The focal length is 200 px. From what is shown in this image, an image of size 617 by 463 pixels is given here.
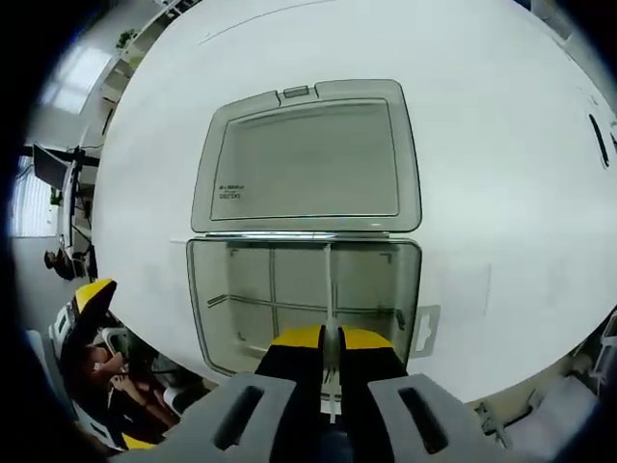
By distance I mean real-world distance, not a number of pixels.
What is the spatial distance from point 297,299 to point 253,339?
6.8 centimetres

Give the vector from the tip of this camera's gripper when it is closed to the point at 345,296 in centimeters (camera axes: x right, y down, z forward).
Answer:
(0.5, -0.6, 2.7)

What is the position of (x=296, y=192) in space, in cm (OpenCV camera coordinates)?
(-1.9, -2.8, 13.5)

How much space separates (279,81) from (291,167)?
0.391 feet

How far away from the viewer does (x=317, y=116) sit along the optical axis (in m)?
0.14

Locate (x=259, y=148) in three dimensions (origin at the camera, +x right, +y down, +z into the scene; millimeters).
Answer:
(-51, -68, 144)

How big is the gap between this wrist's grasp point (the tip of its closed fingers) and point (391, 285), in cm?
4.8

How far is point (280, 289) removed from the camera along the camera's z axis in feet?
0.54

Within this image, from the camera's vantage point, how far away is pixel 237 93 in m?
0.18

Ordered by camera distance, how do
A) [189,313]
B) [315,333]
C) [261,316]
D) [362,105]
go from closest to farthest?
[315,333] → [362,105] → [261,316] → [189,313]

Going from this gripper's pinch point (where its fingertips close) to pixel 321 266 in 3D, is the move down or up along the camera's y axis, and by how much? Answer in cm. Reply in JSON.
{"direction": "up", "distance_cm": 3.0}

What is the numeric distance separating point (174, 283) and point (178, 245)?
0.164ft

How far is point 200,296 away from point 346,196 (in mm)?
138

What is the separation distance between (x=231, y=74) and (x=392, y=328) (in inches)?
13.07

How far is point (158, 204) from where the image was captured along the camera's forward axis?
0.20 m

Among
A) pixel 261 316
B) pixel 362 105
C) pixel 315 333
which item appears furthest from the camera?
pixel 261 316

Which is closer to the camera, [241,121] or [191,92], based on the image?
[241,121]

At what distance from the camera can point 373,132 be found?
128 mm

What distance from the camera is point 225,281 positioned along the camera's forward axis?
0.567 feet

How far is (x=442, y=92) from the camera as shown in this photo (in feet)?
0.44

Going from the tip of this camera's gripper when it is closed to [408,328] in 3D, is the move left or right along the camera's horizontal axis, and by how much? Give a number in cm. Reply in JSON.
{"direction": "right", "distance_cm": 3.9}

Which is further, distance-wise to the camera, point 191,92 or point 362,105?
point 191,92

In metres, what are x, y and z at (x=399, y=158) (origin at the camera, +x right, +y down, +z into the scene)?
(0.049, -0.049, 0.120)

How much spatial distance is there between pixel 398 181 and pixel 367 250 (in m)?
0.06

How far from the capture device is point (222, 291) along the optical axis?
16.8 cm

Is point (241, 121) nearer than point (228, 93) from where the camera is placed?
Yes

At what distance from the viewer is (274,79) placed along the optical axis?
167 millimetres
